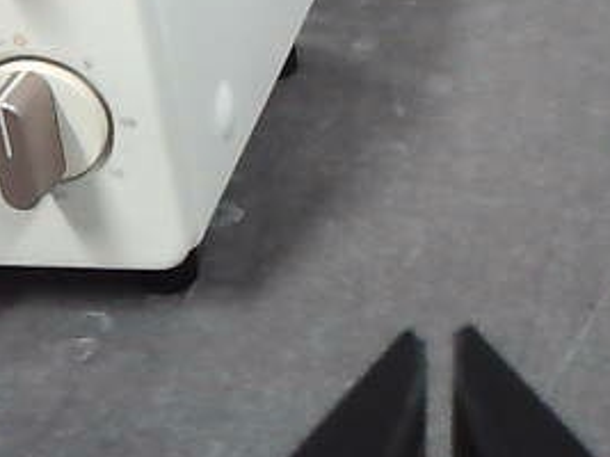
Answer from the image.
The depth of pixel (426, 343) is 31 cm.
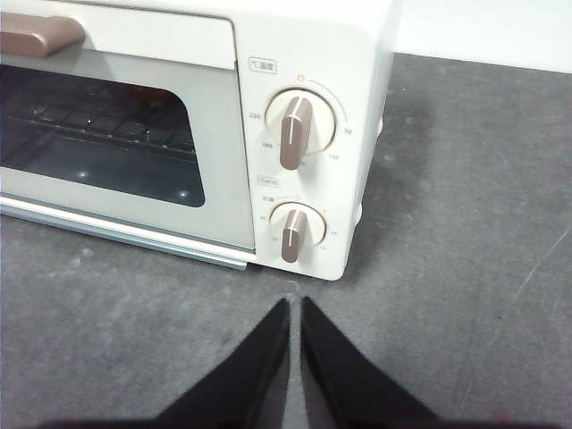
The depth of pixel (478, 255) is 34 cm.
